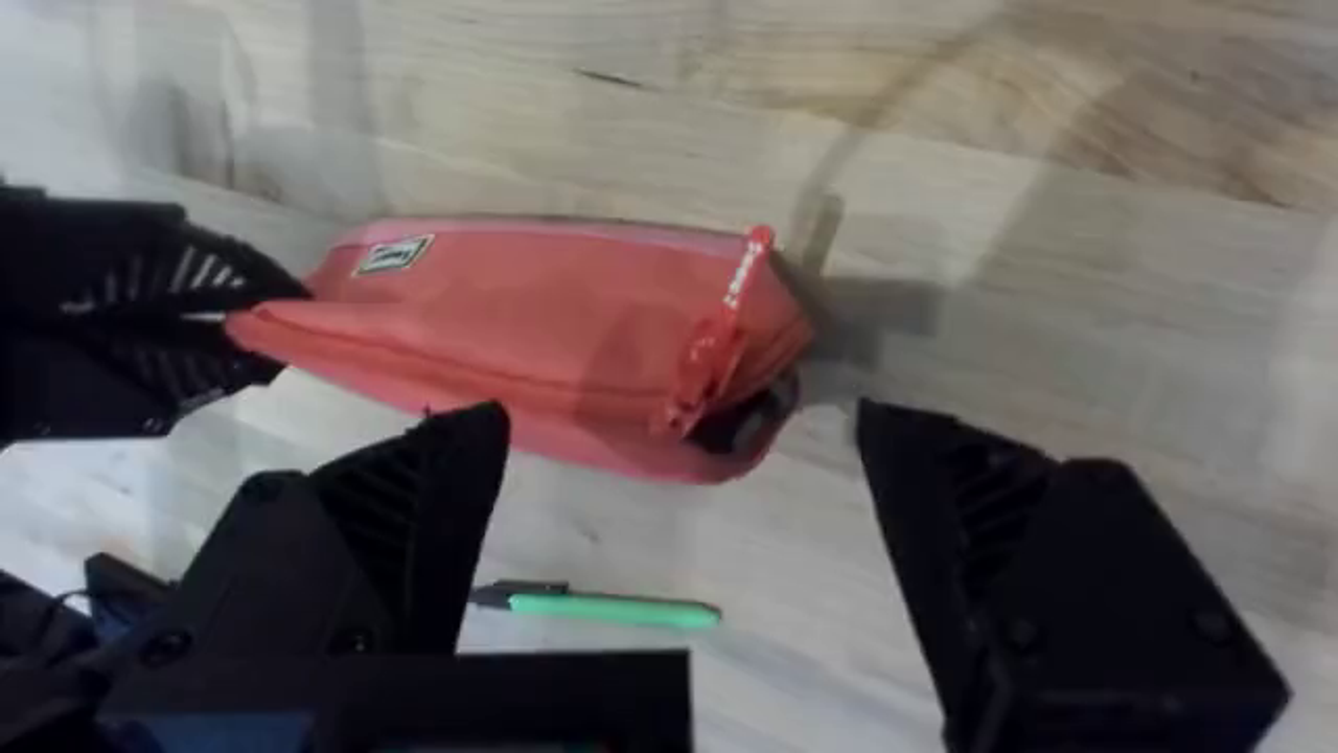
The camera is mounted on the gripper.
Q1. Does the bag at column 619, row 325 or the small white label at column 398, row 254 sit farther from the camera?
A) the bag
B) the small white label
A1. B

